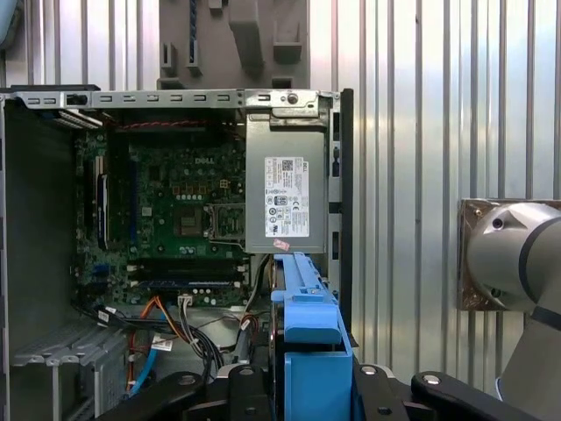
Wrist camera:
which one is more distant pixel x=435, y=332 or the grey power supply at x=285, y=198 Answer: pixel x=435, y=332
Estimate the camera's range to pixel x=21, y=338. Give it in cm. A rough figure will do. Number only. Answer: 36
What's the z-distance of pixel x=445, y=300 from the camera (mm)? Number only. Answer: 502
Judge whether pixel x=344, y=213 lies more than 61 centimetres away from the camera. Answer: no
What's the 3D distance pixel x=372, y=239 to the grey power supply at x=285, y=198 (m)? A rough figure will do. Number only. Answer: 0.21
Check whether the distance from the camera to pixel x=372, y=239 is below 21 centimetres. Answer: no
